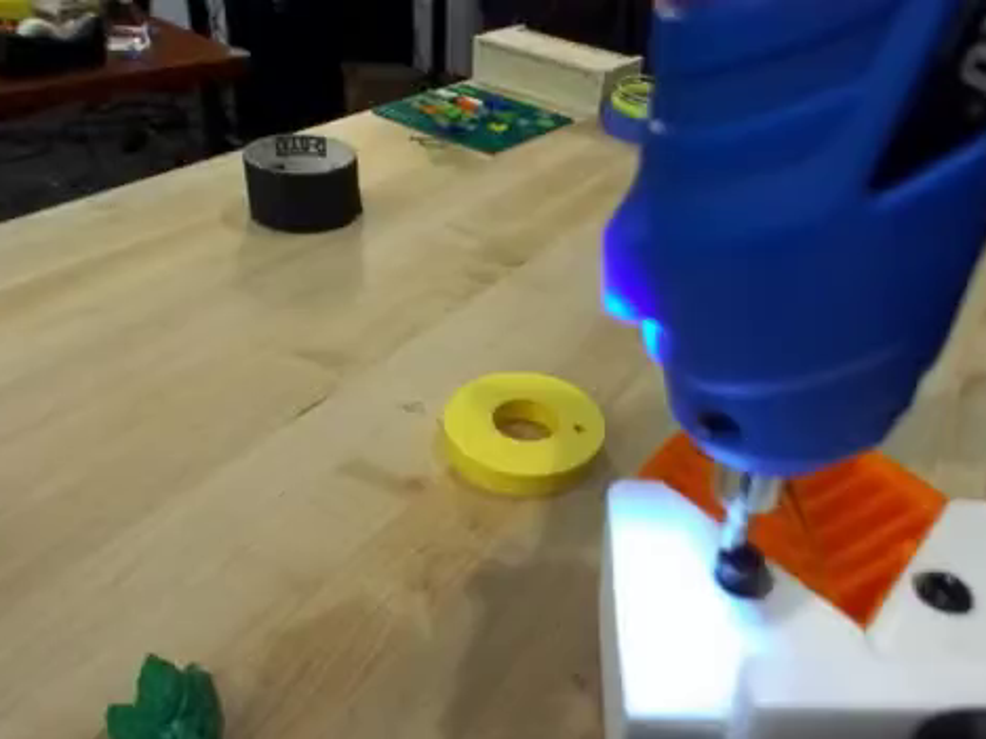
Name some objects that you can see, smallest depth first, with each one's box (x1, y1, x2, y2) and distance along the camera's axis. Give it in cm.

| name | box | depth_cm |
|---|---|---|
| yellow ring | [442, 373, 605, 497] | 39.4 |
| black tape roll | [242, 135, 362, 232] | 57.3 |
| green circuit board | [373, 84, 571, 154] | 85.5 |
| yellow ring | [611, 76, 653, 120] | 90.1 |
| beige rectangular box | [472, 25, 643, 116] | 91.8 |

